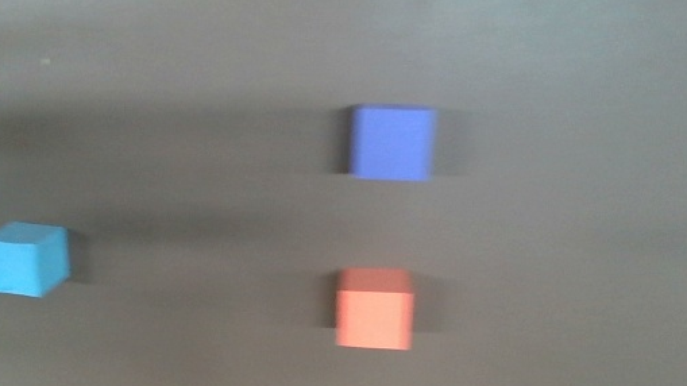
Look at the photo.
Q: If a scanner swept across the photo starting from its right edge, which would it reach first, the sky-blue block at column 23, row 255 or the orange block at column 374, row 296?
[A] the orange block
[B] the sky-blue block
A: [A] the orange block
Q: Horizontally in the camera view, the space between the orange block at column 374, row 296 and the sky-blue block at column 23, row 255 lies on which side of the sky-blue block at column 23, row 255, right or left?
[A] left
[B] right
A: [B] right
